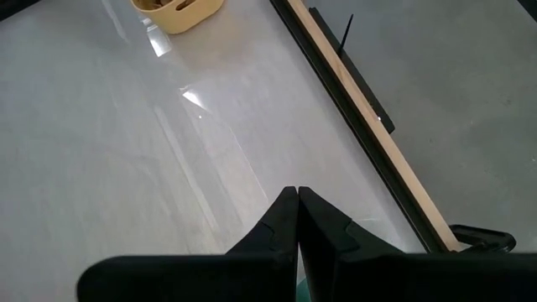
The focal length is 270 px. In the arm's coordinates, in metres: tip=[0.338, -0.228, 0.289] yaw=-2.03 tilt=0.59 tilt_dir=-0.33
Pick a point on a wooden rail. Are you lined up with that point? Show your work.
Wooden rail: pixel (378, 128)
Spot straight below the gripper: (298, 209)
Gap right in the picture ~ 0.119 m
Gap up in the picture ~ 0.115 m
Picture right, in the arm's axes = (cos(yaw), sin(yaw)) = (cos(-2.03), sin(-2.03)) = (-0.443, -0.896)
Picture up, in the arm's axes = (-sin(yaw), cos(yaw)) = (0.896, -0.443)
Move = gap right * picture right + gap up * picture up = 0.119 * (-0.443, -0.896) + 0.115 * (0.896, -0.443) = (0.050, -0.158) m
New position = tip + move = (0.338, -0.228) + (0.050, -0.158) = (0.388, -0.386) m
Distance to move = sqrt(0.050**2 + (-0.158)**2) = 0.166 m
Lined up (within 0.02 m)? 0.166 >= 0.02, so no
